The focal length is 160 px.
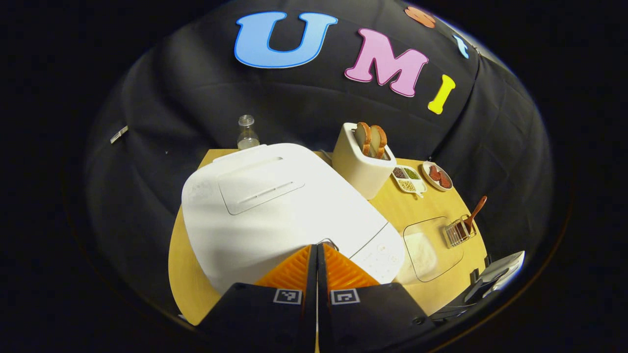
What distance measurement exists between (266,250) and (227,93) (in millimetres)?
523

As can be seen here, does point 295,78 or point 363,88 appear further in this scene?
point 363,88

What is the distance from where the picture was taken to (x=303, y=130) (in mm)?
582

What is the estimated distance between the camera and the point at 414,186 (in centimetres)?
53.7

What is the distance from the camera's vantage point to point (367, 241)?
15.6cm

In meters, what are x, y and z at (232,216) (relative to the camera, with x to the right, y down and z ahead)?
(-0.094, 0.050, 0.157)

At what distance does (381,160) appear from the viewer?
367mm

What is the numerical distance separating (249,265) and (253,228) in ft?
0.155

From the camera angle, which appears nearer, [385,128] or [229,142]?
[229,142]

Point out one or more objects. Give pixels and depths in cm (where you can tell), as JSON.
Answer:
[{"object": "button", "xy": [328, 241], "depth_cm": 15.2}, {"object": "wooden table", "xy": [186, 274]}, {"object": "white rice cooker", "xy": [274, 206], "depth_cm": 17.7}, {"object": "wooden spoon", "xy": [476, 211]}, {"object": "small plate", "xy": [437, 175], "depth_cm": 62.9}, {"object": "small bottle", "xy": [246, 132], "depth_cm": 35.9}]

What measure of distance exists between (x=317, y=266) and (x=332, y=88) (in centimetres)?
56.8

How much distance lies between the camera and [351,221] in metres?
0.173

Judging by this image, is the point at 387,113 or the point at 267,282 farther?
the point at 387,113

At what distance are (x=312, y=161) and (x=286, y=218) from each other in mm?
114

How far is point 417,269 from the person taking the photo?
0.280 m

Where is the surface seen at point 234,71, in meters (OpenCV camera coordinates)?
(-0.250, -0.380, 0.327)

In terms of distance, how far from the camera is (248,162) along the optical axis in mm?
222

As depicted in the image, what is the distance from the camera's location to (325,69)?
0.396 m
